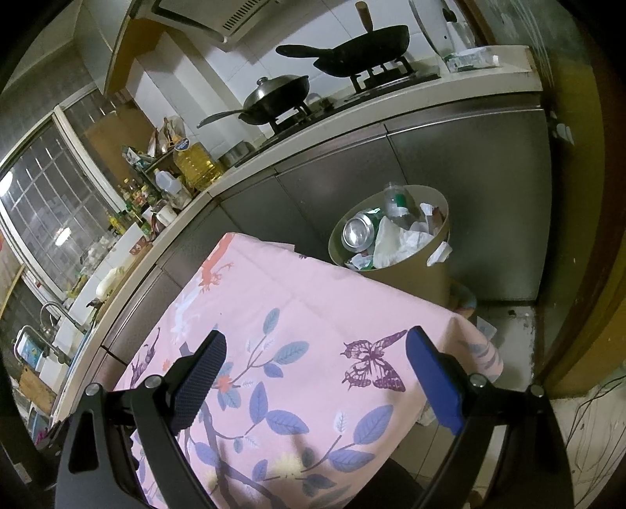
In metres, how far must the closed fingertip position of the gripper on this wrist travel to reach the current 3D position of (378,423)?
0.120

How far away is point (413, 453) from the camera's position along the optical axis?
482 mm

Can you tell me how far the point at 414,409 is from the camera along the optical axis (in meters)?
0.165

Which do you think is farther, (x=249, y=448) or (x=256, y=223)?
(x=256, y=223)

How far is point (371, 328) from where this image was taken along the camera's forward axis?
23.6 centimetres

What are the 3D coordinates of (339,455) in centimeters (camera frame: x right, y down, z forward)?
(2.1, 16.7, 16.2)

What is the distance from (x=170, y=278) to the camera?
797 mm

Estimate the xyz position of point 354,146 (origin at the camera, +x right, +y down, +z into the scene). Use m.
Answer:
(0.094, -0.285, 0.517)

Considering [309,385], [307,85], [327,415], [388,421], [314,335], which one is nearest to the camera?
[388,421]

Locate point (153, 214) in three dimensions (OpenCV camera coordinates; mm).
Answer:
(-843, -269, 1027)

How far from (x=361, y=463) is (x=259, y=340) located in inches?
8.00

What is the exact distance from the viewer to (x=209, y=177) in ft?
3.636

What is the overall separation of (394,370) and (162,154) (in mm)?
1455

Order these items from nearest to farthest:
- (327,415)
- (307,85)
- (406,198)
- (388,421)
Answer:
(388,421), (327,415), (406,198), (307,85)

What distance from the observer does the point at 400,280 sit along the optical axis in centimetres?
31.6

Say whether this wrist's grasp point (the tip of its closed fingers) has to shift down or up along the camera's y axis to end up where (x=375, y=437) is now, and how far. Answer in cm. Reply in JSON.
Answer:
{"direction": "down", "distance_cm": 11.0}

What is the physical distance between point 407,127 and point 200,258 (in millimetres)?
861

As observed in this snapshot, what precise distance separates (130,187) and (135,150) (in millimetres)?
265

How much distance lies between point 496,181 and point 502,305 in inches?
20.36

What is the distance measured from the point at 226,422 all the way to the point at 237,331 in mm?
140

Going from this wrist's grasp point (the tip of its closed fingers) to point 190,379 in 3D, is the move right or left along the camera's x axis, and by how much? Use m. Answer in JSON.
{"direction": "left", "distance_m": 0.052}

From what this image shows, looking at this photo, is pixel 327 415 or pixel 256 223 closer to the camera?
pixel 327 415

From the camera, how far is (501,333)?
61.1cm

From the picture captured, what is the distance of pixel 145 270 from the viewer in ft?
2.361

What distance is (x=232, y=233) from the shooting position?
0.611 metres

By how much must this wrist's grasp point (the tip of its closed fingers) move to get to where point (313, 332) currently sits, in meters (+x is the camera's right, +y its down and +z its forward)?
(-0.003, 0.041, 0.140)

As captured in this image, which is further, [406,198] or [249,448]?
[406,198]
